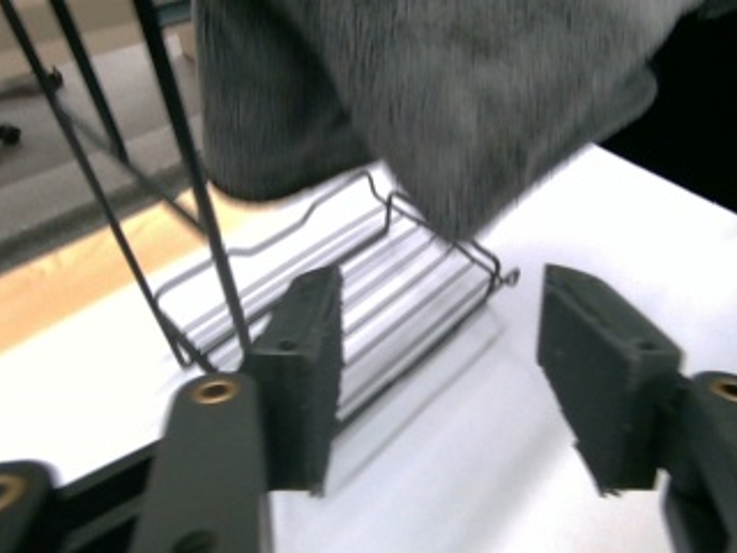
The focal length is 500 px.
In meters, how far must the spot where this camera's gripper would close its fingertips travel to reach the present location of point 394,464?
0.21

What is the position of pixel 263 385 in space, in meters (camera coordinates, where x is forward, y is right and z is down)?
(0.074, -0.015, 0.016)

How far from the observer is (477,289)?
1.283ft

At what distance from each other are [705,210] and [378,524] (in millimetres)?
437

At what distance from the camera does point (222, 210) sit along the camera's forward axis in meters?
0.44

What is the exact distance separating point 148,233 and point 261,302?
0.14 metres

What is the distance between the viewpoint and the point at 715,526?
0.198 ft

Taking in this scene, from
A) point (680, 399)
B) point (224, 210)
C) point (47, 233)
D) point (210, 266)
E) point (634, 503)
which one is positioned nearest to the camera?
point (680, 399)

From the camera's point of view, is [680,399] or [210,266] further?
[210,266]

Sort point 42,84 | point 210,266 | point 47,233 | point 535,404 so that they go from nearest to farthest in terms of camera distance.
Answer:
1. point 42,84
2. point 535,404
3. point 210,266
4. point 47,233

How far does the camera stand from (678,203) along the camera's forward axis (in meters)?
0.48

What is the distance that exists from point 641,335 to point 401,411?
0.26 metres

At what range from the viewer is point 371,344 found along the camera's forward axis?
0.35 m

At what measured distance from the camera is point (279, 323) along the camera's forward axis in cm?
8.2

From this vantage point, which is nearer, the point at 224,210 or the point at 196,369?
the point at 196,369

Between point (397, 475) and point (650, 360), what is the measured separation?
244 millimetres

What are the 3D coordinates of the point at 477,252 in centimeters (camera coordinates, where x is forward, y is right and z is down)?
(41.5, 9.2, -2.0)

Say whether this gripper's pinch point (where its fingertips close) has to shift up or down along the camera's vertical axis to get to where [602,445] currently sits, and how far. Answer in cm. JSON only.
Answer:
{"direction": "down", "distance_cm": 2.0}

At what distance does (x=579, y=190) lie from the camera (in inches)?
19.26

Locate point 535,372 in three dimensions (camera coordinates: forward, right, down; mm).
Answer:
(341, 116, 66)

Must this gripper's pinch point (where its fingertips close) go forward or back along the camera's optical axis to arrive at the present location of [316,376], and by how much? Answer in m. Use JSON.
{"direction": "back", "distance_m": 0.037}

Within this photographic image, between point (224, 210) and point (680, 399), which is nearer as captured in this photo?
point (680, 399)

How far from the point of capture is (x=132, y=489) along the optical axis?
0.219ft

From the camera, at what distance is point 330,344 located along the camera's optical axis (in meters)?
0.09

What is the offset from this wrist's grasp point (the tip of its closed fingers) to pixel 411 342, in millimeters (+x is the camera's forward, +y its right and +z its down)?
(241, 15, 40)

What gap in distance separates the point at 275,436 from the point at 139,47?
2.19m

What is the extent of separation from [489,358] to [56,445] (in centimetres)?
27.3
